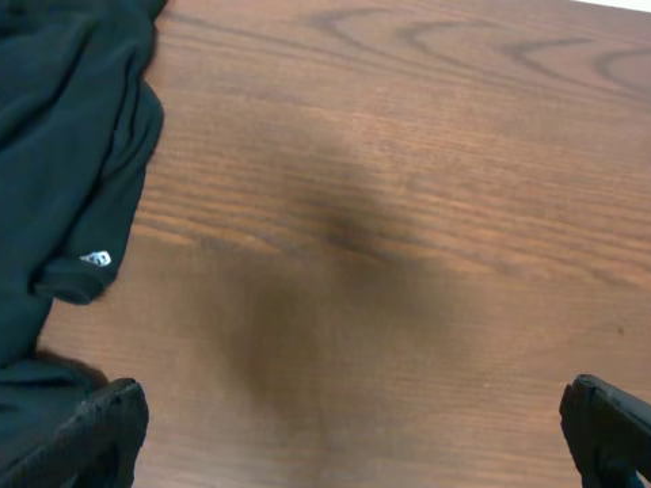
Prompt: Should the arm shift up or down, in the image from its camera, to be aimed at the garment seen at (41,113)?
Response: up

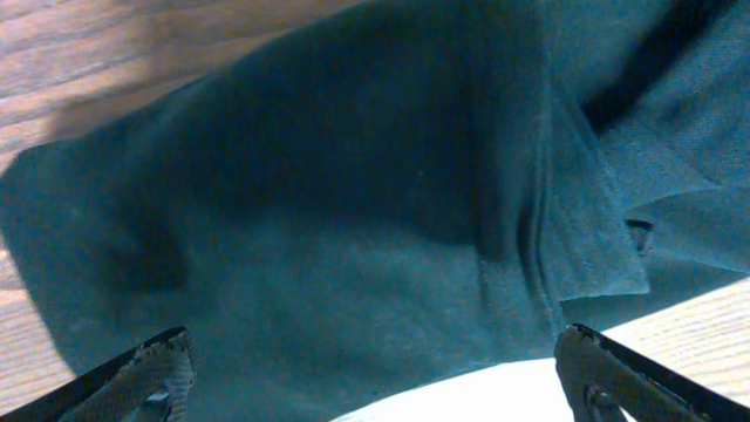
Prompt: Should the arm shift up or down, in the image from its camera, to be aimed at the garment seen at (447,181)?
Response: up

